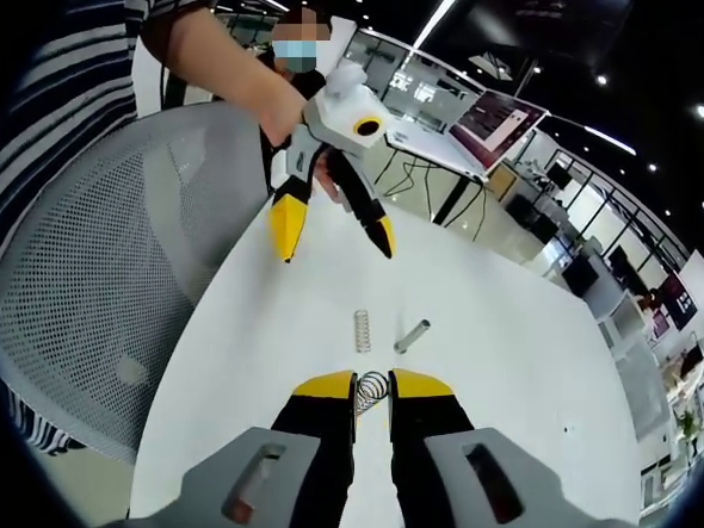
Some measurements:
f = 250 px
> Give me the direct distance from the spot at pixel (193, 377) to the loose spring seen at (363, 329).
7.5 inches
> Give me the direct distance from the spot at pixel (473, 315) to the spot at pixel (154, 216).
18.4 inches
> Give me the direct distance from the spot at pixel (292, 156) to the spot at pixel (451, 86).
222.3 inches
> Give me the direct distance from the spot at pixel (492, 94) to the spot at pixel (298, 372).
34.6 inches
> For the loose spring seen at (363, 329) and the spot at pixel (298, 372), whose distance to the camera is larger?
the loose spring seen at (363, 329)
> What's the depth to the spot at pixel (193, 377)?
7.1 inches
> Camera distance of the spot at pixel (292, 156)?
7.6 inches
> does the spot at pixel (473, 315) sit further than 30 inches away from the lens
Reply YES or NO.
NO
